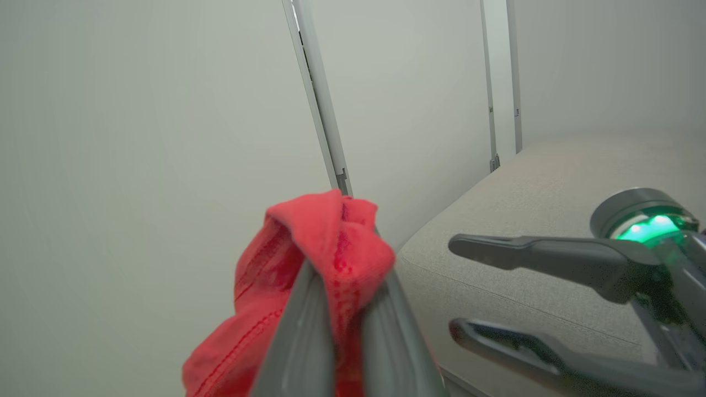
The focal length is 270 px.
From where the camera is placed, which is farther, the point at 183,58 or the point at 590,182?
the point at 590,182

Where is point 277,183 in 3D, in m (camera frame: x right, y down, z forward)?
(-0.186, -0.014, 0.661)

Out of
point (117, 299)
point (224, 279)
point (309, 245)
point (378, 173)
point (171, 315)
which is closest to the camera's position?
point (309, 245)

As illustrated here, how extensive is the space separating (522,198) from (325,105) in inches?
22.05

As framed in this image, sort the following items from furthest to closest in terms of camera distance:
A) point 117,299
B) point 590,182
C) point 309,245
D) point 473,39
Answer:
point 473,39 > point 590,182 > point 117,299 > point 309,245

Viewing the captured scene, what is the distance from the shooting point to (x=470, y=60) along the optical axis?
1268 millimetres

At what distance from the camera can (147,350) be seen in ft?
1.611

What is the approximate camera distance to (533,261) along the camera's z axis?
11.8 centimetres

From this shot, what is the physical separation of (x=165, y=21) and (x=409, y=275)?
68.4cm

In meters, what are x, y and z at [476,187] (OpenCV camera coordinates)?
(0.381, -0.007, 0.833)

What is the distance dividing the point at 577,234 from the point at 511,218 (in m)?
0.127

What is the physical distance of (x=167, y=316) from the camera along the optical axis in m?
0.513

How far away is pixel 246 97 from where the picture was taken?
1.936 ft

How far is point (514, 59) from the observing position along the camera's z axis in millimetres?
1265

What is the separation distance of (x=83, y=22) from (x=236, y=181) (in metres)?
0.358

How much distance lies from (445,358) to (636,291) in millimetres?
544

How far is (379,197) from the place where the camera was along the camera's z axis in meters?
0.927

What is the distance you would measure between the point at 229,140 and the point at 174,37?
21.0 cm

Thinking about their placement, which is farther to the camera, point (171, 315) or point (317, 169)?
point (317, 169)

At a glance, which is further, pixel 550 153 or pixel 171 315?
pixel 550 153

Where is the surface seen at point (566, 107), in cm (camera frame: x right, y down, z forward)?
(95.2, -36.8, 118.0)

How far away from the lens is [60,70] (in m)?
0.385

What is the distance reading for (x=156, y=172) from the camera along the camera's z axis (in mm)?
487
